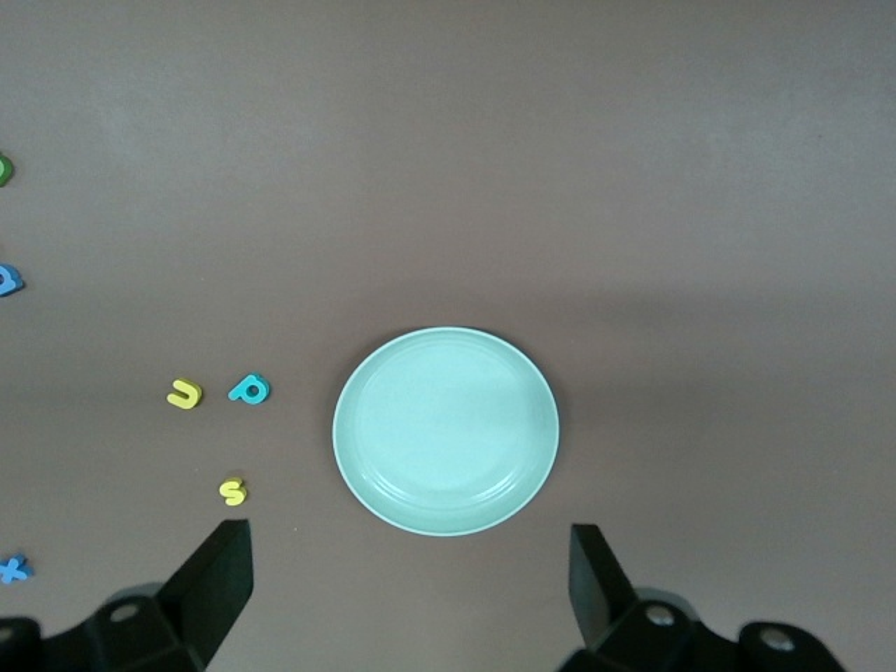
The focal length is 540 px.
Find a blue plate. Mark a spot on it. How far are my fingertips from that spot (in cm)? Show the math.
Where the fingertips would meet: at (415, 535), depth ≈ 16.4 cm
Blue plate: at (445, 423), depth ≈ 49.4 cm
Ahead = object depth - fingertip depth = 49.4 - 16.4 = 33.0 cm
Right of the fingertips ≈ 0.6 cm
Down from the fingertips ≈ 1.8 cm
Straight-line distance = √(ahead² + right² + down²) = √(33.0² + 0.6² + 1.8²) = 33.1 cm
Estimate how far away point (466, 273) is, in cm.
46.3
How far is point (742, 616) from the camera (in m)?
0.56
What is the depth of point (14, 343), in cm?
46.7
